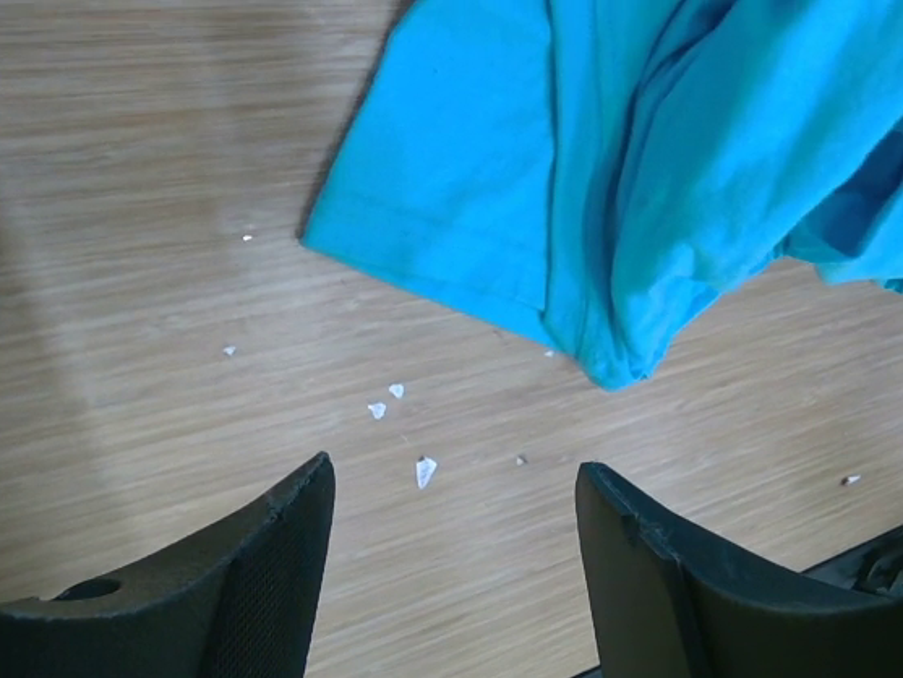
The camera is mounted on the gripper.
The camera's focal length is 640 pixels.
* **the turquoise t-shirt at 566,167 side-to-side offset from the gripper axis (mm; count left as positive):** -36
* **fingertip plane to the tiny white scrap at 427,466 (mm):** 65
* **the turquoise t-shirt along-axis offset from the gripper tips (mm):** 111
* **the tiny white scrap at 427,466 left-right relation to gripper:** left
